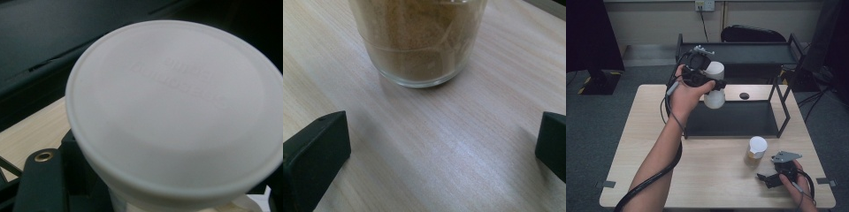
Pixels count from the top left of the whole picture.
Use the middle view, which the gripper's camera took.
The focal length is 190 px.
Let me know how far beyond point [531, 103] point [292, 21] sits along the viewing direction. A rough figure will do. Answer in a sentence.
=> Relative to point [531, 103], point [292, 21] is further back by 27 mm.
Let me know how far beyond point [460, 167] point [550, 28] sits along the viewing direction. A rough figure will do. Answer in a sentence.
=> Relative to point [460, 167], point [550, 28] is further back by 40 mm.
Let me know how far beyond point [408, 192] point [521, 55] sits along the viewing direction. A rough figure will do. Answer in a sentence.
=> Relative to point [408, 192], point [521, 55] is further back by 34 mm.
I want to know how far point [390, 66] is from the camera. A rough figure will do. Answer in a sentence.
=> Along the camera's viewing axis, point [390, 66] is 87 mm out.
Estimate how far point [550, 28] lies from point [531, 103] in the physical scene. A rough figure will do. Answer in a sentence.
=> In the real scene, point [531, 103] and point [550, 28] are separated by 62 mm, point to point.
